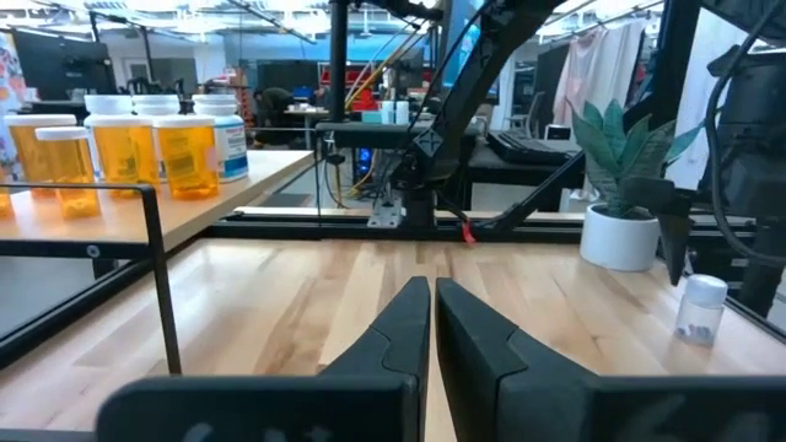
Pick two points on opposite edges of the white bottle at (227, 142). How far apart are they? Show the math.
Actual span ≈ 8.7 cm
Edges: (211, 95), (240, 177)
Apparent span = √((240 − 211)² + (177 − 95)²) = 87 px
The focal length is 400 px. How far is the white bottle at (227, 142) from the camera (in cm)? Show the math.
Distance = focal length × actual span / apparent span = 400 × 8.7 / 87 = 40.0 cm
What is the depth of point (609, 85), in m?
3.62
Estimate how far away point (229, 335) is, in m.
0.40
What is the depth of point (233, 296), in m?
0.47
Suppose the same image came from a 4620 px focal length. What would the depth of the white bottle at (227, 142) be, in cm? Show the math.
Distance = focal length × actual span / apparent span = 4620 × 8.7 / 87 = 462.0 cm
